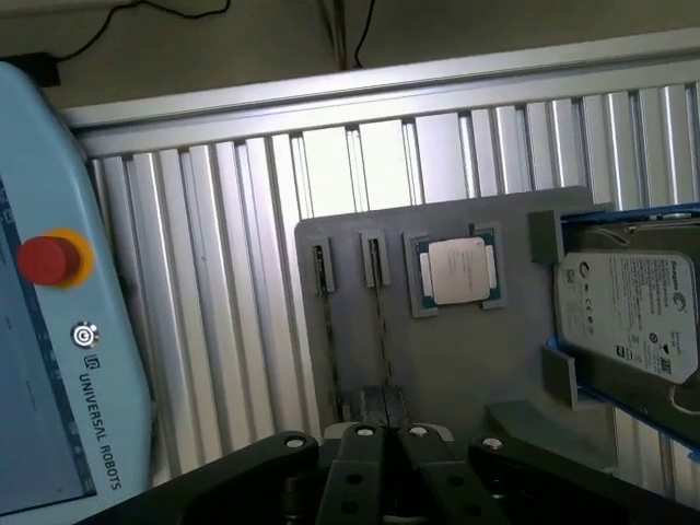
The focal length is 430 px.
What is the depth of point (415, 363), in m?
0.30
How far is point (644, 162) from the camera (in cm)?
30.4
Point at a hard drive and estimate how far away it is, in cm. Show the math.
Pixel: (626, 278)
Opposite edges: (627, 212), (627, 409)
Span in pixels = 409 - 212 = 197 px
Real span ~ 10.5 cm
Distance from the camera = focal length * real span / span in pixels = 430 * 10.5 / 197 = 22.9 cm
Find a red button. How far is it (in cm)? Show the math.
Pixel: (47, 259)
Opposite edges: (49, 236), (49, 284)
Span in pixels = 284 - 236 = 48 px
Real span ~ 2.8 cm
Distance from the camera = focal length * real span / span in pixels = 430 * 2.8 / 48 = 25.1 cm
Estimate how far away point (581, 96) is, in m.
0.30
